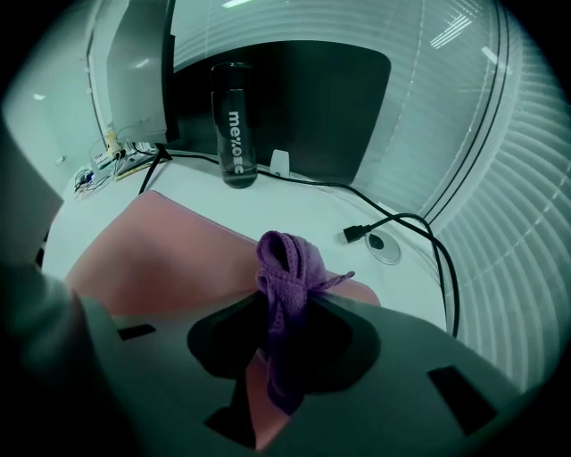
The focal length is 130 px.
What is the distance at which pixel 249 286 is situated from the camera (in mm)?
127

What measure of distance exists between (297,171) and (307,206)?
0.091 m

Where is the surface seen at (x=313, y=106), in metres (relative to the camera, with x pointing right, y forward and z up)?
(0.043, 0.169, 0.185)

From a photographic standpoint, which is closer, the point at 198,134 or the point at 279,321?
the point at 279,321

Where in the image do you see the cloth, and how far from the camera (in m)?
(288, 267), 0.094 m

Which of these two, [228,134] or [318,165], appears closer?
[228,134]

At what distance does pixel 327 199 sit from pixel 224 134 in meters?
0.206

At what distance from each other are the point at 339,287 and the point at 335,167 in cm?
20.2

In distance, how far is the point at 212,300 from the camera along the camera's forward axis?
0.113 metres

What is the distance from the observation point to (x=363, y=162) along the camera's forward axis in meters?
0.239

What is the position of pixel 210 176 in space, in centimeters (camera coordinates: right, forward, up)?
(-17.1, 27.2, 11.0)

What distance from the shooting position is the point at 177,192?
0.738 ft

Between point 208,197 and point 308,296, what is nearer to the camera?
point 308,296

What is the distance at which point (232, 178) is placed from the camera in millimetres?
226

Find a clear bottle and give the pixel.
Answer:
(235,124)

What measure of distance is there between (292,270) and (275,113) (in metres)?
0.249

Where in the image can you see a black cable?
(399,219)

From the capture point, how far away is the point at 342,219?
212mm

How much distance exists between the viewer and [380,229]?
0.667ft

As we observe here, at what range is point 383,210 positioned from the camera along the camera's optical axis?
16.7 centimetres

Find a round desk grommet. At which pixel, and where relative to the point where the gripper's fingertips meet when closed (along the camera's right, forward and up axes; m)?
[387, 246], offset (0.165, 0.073, 0.019)
